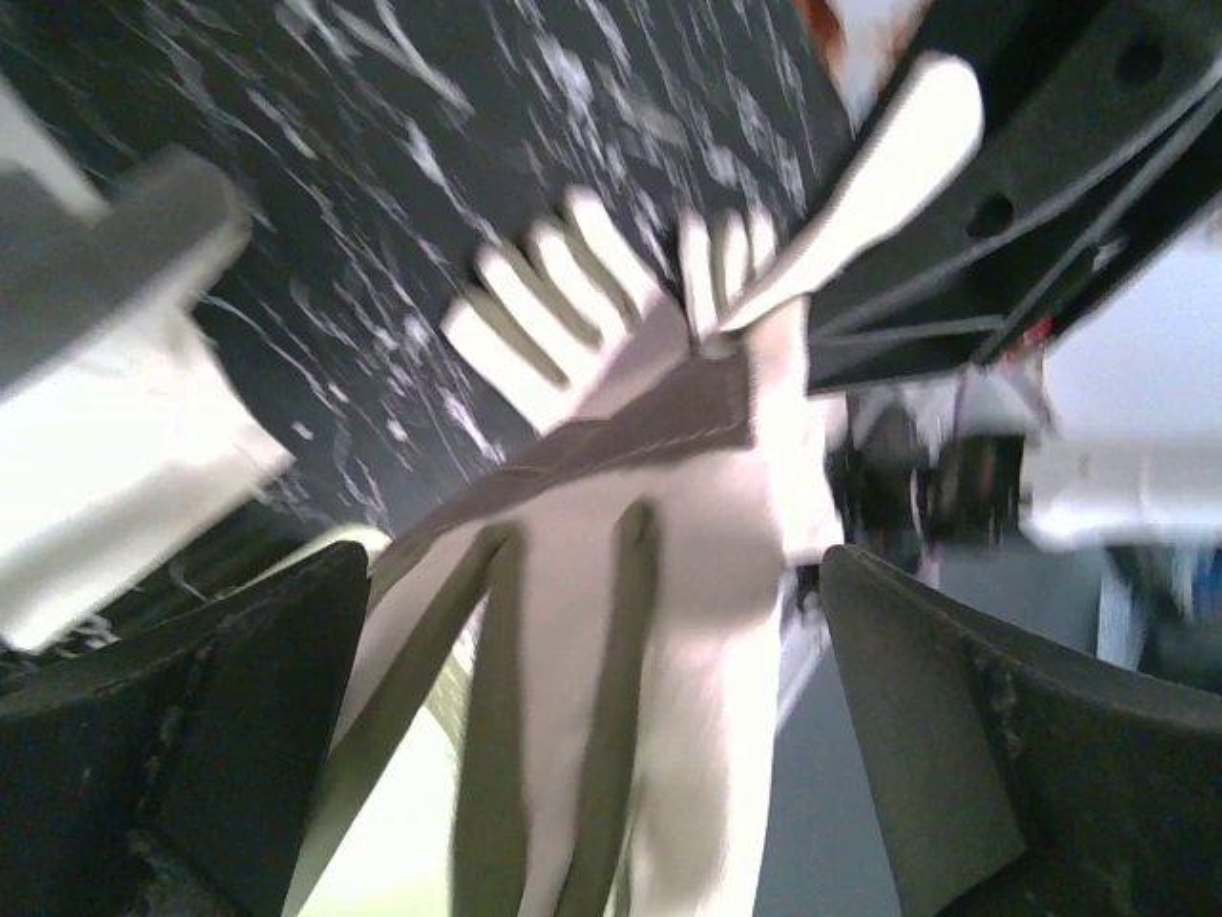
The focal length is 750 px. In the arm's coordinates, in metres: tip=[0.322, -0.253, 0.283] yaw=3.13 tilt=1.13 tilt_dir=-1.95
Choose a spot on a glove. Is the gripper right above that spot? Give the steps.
Glove: pixel (611, 575)
Going straight down, the gripper lands at: (592, 559)
Gap right in the picture ≈ -0.002 m
Gap up in the picture ≈ -0.004 m
Picture right, in the arm's axes = (cos(yaw), sin(yaw)) = (cos(3.13), sin(3.13)) = (-1.000, 0.012)
Picture up, in the arm's axes = (-sin(yaw), cos(yaw)) = (-0.012, -1.000)
Move = gap right × picture right + gap up × picture up = -0.002 × (-1.000, 0.012) + (-0.004) × (-0.012, -1.000) = (0.002, 0.004) m
Target = tip + move = (0.322, -0.253) + (0.002, 0.004) = (0.324, -0.249) m
Distance to move = √(0.002² + 0.004²) = 0.004 m
Lined up (within 0.02 m)? 0.004 < 0.02, so yes
